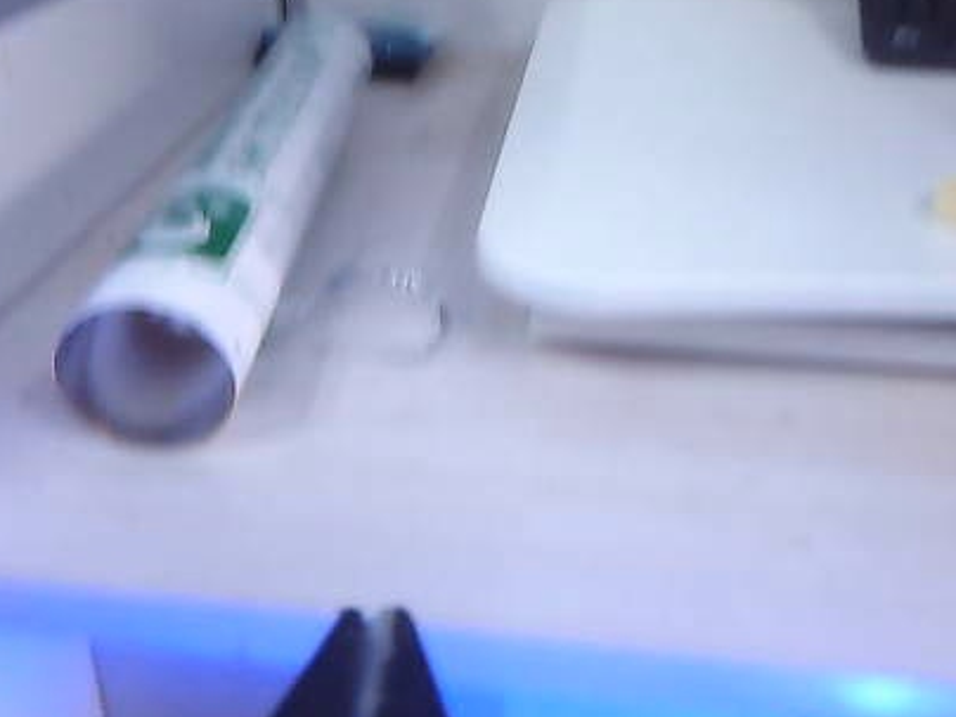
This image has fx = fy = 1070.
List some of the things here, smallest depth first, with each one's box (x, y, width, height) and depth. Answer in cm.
white cardboard tube: [54, 19, 315, 421], 42.5 cm
dark blue object: [253, 21, 182, 59], 82.6 cm

